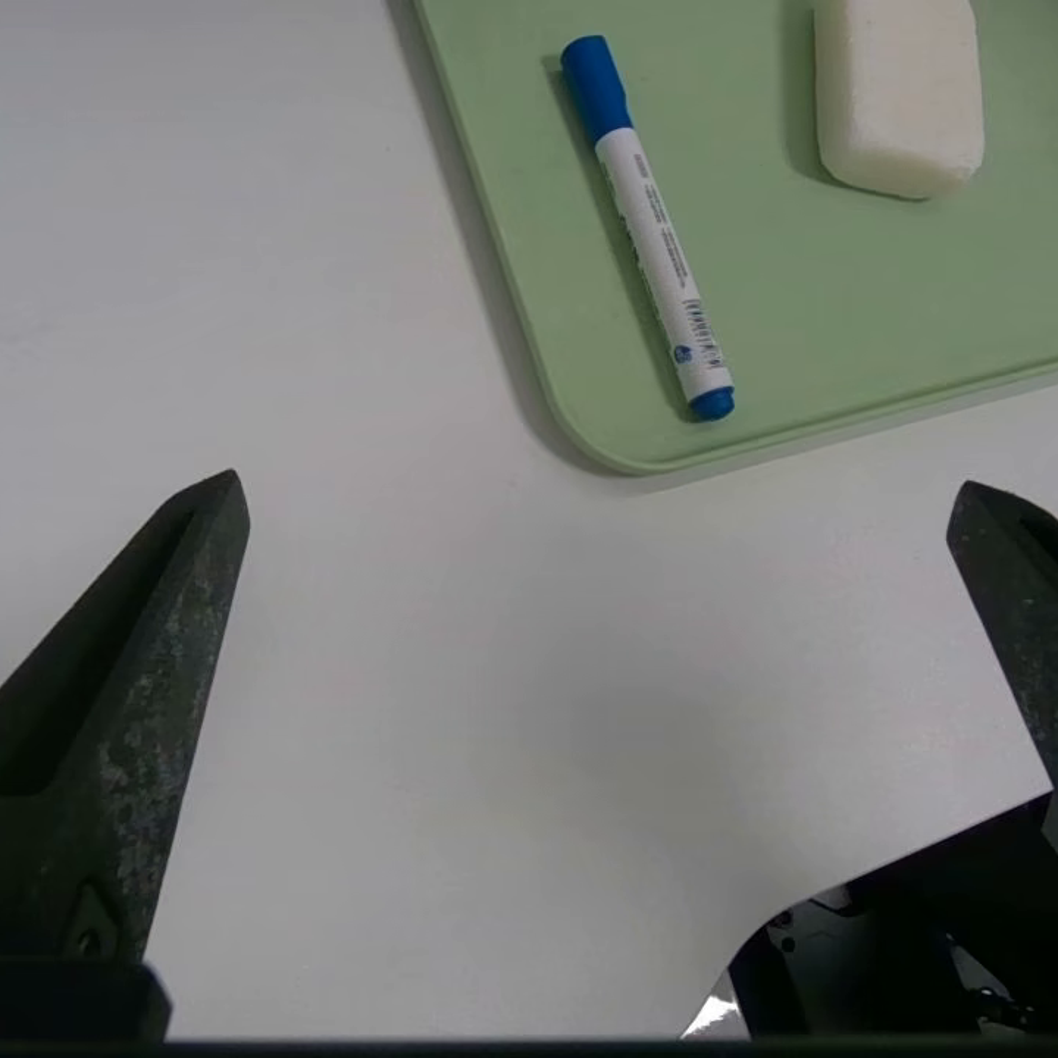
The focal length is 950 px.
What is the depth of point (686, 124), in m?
0.356
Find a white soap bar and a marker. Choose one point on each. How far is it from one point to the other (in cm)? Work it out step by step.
White soap bar: at (898, 49), depth: about 35.4 cm
Marker: at (591, 75), depth: about 33.3 cm
Gap across the image: about 11.9 cm
Depth gap = 35.4 - 33.3 = 2.1 cm
Straight-line distance = sqrt(gap across the image^2 + depth gap^2) = sqrt(11.9^2 + 2.1^2) = 12.1 cm
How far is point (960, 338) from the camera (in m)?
0.364
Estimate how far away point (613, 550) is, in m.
0.311
